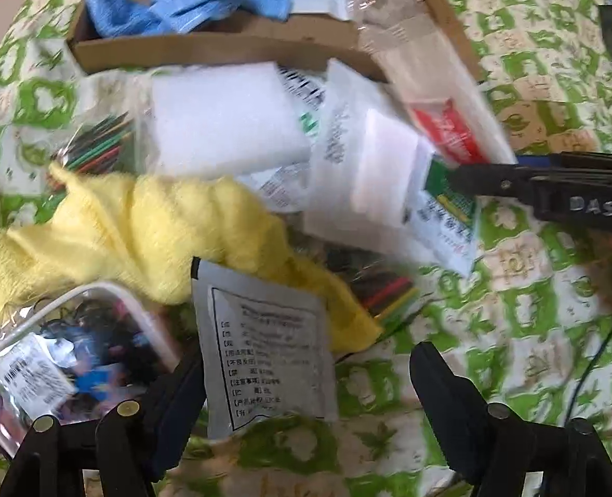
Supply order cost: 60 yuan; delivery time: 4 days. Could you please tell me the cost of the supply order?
The supply order costs 60 yuan.
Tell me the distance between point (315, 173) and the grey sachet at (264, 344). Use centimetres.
9.3
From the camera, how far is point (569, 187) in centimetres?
9.6
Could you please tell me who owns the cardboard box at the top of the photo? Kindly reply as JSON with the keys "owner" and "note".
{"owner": null, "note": "The photo doesn't show who owns the cardboard box, so I can't tell."}
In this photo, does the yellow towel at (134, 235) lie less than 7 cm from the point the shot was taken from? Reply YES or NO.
NO.
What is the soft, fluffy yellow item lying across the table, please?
A yellow towel or cloth
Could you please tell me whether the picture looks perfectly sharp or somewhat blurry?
Somewhat blurry
